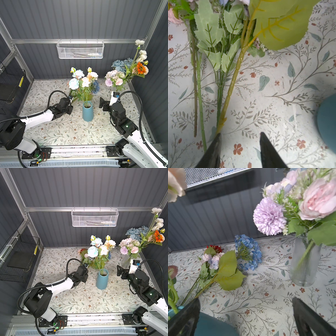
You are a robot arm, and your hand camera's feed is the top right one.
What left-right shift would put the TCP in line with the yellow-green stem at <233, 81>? left by 0.9 centimetres
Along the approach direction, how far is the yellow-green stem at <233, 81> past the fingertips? around 7.7 centimetres
